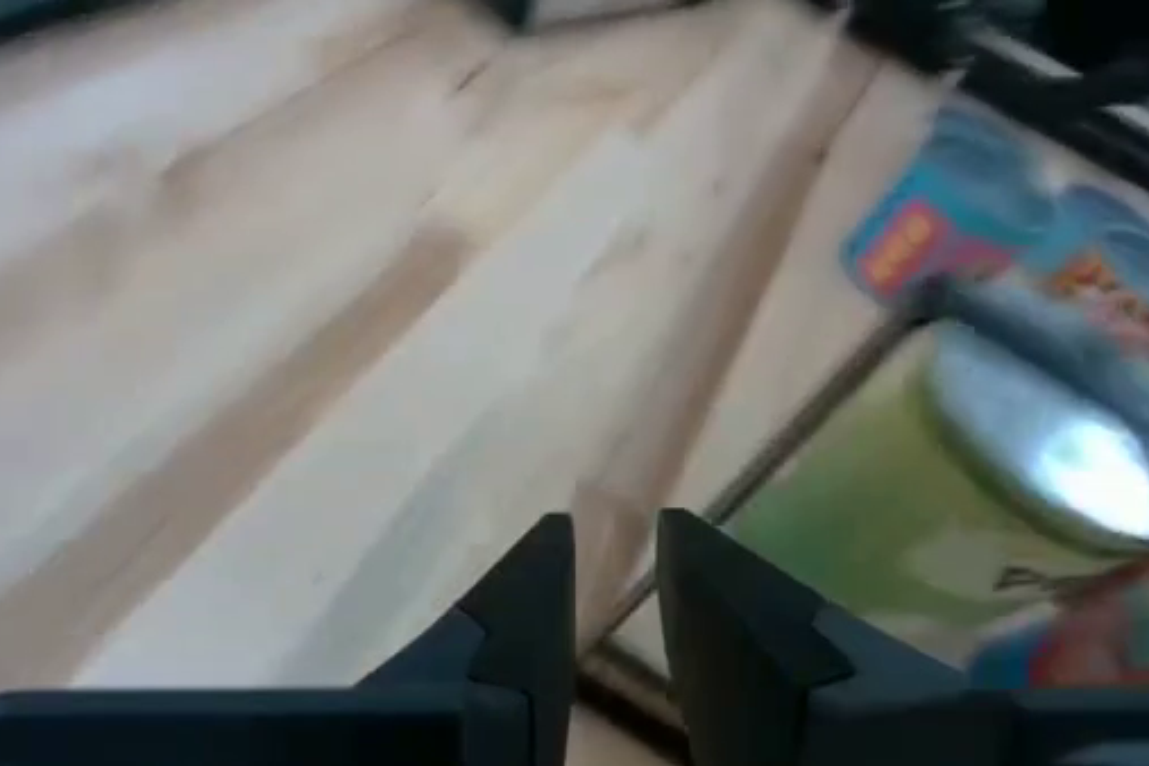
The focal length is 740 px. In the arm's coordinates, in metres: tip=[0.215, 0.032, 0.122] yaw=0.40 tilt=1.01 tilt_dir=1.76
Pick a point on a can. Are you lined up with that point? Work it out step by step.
Can: at (959, 216)
Where the gripper would land if lowered straight down: (426, 747)
Error right in the image ~ 0.185 m
Error up in the image ~ 0.200 m
Image right, in the arm's axes = (cos(yaw), sin(yaw)) = (cos(0.40), sin(0.40)) = (0.921, 0.389)
Image up, in the arm's axes = (-sin(yaw), cos(yaw)) = (-0.389, 0.921)
Move = error right * image right + error up * image up = 0.185 * (0.921, 0.389) + 0.200 * (-0.389, 0.921) = (0.093, 0.256) m
Target = tip + move = (0.215, 0.032) + (0.093, 0.256) = (0.308, 0.288) m
Distance to move = sqrt(0.093**2 + 0.256**2) = 0.272 m
Lined up (within 0.02 m)? 0.272 >= 0.02, so no
